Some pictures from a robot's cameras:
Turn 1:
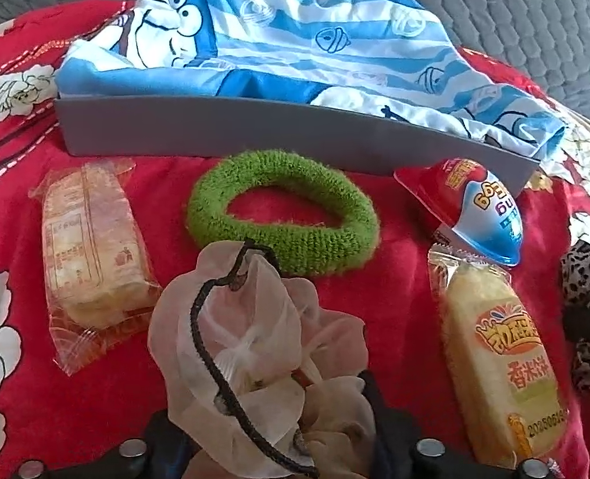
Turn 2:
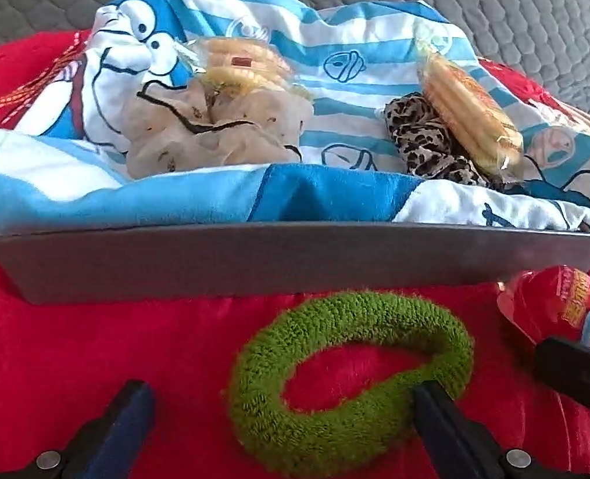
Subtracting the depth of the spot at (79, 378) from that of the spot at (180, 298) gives 1.0 inches.
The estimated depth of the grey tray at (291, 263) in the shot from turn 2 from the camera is 4.8 inches.
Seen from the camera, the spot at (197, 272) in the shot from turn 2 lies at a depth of 4.6 inches.
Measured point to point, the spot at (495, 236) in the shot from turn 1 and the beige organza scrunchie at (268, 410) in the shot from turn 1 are 5.3 inches apart.
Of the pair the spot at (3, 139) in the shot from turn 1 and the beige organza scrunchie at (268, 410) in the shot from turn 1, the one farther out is the spot at (3, 139) in the shot from turn 1.
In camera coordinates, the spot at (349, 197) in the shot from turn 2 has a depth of 4.5 inches.
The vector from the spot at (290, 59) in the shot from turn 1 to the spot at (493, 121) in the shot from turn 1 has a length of 7.2 inches.
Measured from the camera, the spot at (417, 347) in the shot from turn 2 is 4.9 inches away.
